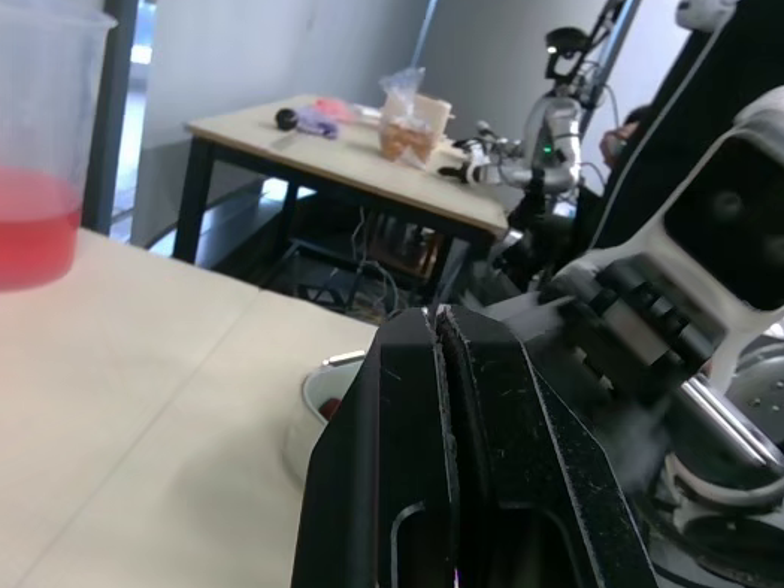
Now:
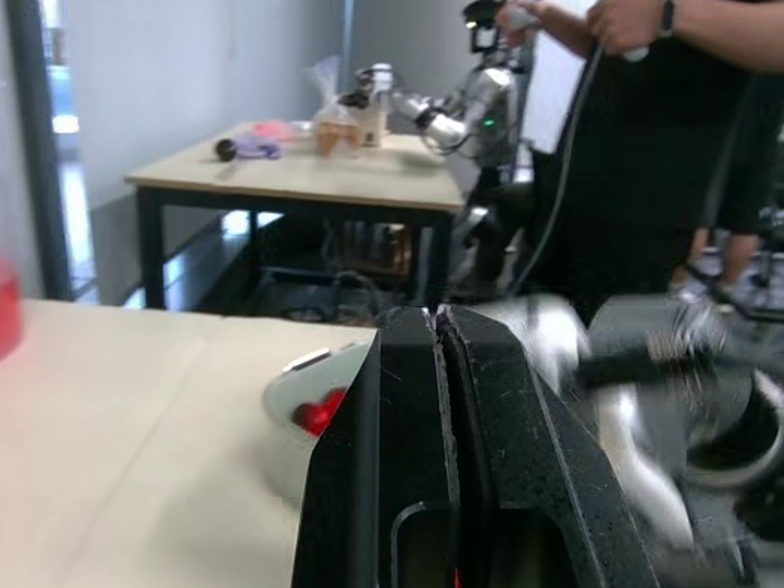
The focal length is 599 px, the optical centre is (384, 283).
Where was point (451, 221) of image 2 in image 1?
[491, 242]
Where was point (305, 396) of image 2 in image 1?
[335, 391]
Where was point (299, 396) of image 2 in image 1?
[330, 391]
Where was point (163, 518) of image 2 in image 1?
[181, 476]
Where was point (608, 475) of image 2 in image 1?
on the gripper
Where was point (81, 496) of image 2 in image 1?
[108, 436]
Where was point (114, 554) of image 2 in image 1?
[132, 500]
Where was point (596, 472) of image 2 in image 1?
on the gripper
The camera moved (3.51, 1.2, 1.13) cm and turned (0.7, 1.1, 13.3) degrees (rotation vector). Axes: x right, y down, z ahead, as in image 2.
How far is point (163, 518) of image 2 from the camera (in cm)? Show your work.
Match in image 1: (181, 476)
Lens distortion: small
With the camera's turn undone = (181, 476) rotated by (-0.7, -1.1, -13.3) degrees = (219, 529)
Shift in x = 219 - 163 = 56 px
Pixels from centre = 219 - 384 = -165 px
Depth = (focal length * move right - pixels from centre * move ahead) / shift = (599 * 3.51 - (-165) * 1.13) / 56 = (2102.49 - (-186.45)) / 56 = 2288.94 / 56 = 40.9 cm
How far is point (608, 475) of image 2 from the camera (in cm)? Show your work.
Match in image 1: it moves with the camera, so can't triangulate
Depth ~ 6.5 cm
